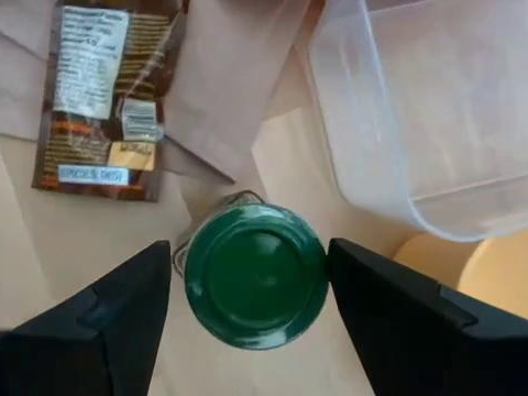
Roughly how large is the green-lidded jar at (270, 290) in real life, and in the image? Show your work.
True span ≈ 4.5 cm
Endpoints: (203, 223), (307, 327)
Span in the image = √((307 - 203)² + (327 - 223)²) = 147 px
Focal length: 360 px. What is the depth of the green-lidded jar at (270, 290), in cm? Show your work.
Depth = focal length · true span / span in the image = 360 · 4.5 / 147 = 11.0 cm
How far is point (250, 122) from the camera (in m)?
0.209
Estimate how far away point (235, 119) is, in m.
0.205
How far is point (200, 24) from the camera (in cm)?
20.3
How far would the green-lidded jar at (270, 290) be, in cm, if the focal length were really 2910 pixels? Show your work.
Depth = focal length · true span / span in the image = 2910 · 4.5 / 147 = 89.1 cm
